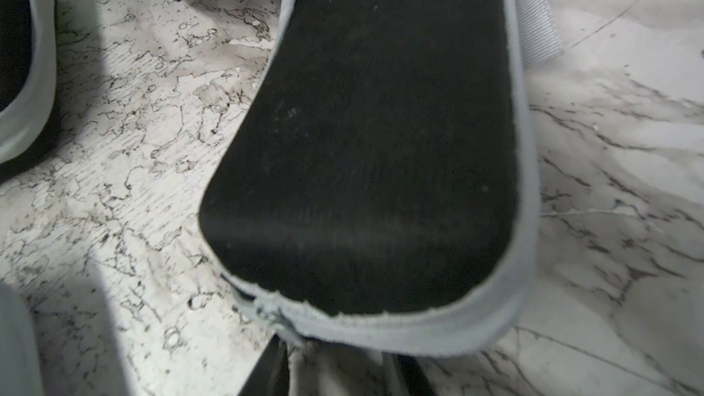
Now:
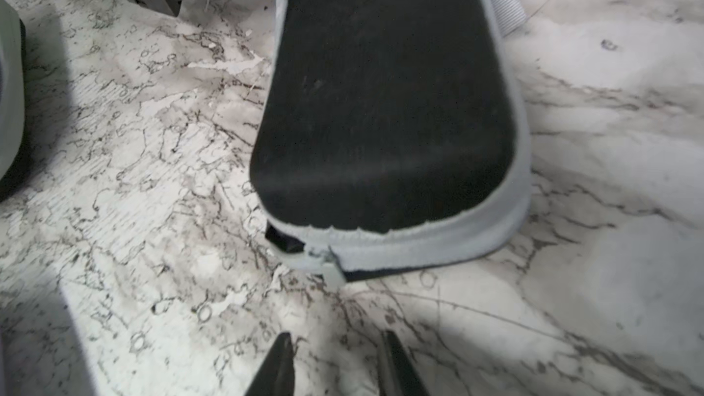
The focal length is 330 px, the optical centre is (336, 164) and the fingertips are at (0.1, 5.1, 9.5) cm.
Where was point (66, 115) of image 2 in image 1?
[98, 84]
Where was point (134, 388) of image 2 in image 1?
[167, 389]
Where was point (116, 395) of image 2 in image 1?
[147, 395]
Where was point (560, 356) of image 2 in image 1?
out of view
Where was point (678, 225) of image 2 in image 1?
out of view
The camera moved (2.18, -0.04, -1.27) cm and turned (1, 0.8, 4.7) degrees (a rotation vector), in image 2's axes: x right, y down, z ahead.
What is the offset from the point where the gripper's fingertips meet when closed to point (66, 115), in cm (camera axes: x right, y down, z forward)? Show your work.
In image 1: (98, 84)
Lens distortion: small
Without the rotation = (98, 84) rotated by (-1, -0.8, -4.7) degrees = (86, 109)
Parallax in x = 86 - 66 = 20 px
Pixels from centre = 86 - 336 = -250 px
Depth = (focal length * move right - pixels from centre * move ahead) / parallax = (330 * 2.18 - (-250) * (-1.27)) / 20 = (719.4 - 317.5) / 20 = 401.9 / 20 = 20.1 cm
Right of the camera: about -16.4 cm
Down from the camera: about -2.8 cm
Offset = (right, down, depth) - fingertips = (-16.4, -2.8, 20.1) - (0.1, 5.1, 9.5) = (-16.5, -7.9, 10.6) cm
Between the fingers? no
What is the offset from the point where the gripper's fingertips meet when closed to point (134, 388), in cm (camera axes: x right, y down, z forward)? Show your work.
In image 1: (167, 389)
Lens distortion: small
Without the rotation = (167, 389) rotated by (-1, -0.8, -4.7) degrees = (179, 413)
Parallax in x = 179 - 134 = 45 px
Pixels from centre = 179 - 336 = -157 px
Depth = (focal length * move right - pixels from centre * move ahead) / parallax = (330 * 2.18 - (-157) * (-1.27)) / 45 = (719.4 - 199.39) / 45 = 520.01 / 45 = 11.6 cm
Right of the camera: about -7.1 cm
Down from the camera: about 7.4 cm
Offset = (right, down, depth) - fingertips = (-7.1, 7.4, 11.6) - (0.1, 5.1, 9.5) = (-7.2, 2.3, 2.1) cm
Between the fingers? no
